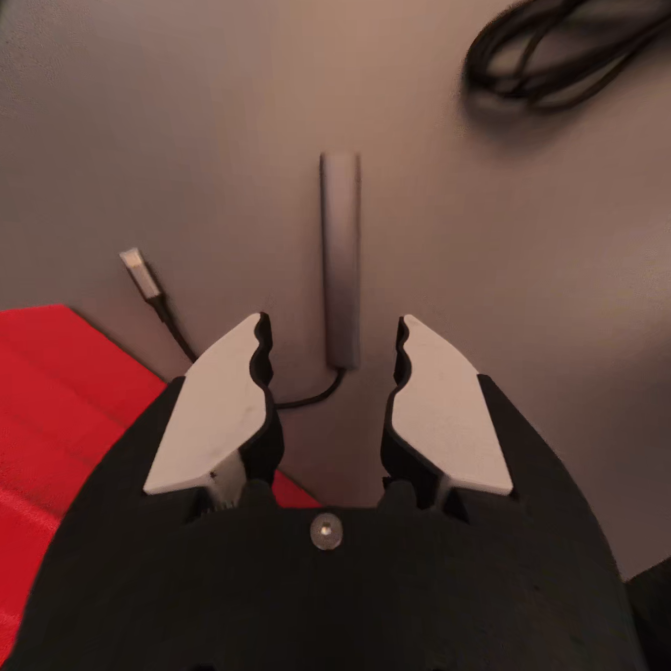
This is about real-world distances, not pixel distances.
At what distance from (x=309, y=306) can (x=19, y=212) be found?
6.87 inches

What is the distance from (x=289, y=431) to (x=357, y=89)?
0.212 m

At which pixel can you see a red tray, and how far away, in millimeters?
(62, 392), 134 millimeters

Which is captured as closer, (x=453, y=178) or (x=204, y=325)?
(x=453, y=178)

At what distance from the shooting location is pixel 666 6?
13.0 centimetres

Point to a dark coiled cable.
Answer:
(566, 54)

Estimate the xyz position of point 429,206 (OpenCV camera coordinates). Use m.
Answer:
(0.053, -0.073, 0.160)

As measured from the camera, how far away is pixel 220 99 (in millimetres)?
145

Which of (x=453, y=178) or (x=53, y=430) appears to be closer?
(x=53, y=430)

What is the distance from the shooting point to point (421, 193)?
0.518 feet

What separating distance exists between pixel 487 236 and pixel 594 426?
0.162 m

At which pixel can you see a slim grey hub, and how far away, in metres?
[340,261], 0.165 metres

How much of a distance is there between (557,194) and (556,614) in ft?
0.625

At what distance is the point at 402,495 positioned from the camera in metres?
0.058

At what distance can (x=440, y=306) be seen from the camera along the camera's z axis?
177 millimetres

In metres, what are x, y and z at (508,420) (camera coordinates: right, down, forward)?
(0.046, 0.023, 0.075)

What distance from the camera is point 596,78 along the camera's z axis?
14.1 cm

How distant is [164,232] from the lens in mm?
165

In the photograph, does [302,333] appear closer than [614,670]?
No

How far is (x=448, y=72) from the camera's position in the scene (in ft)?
0.463
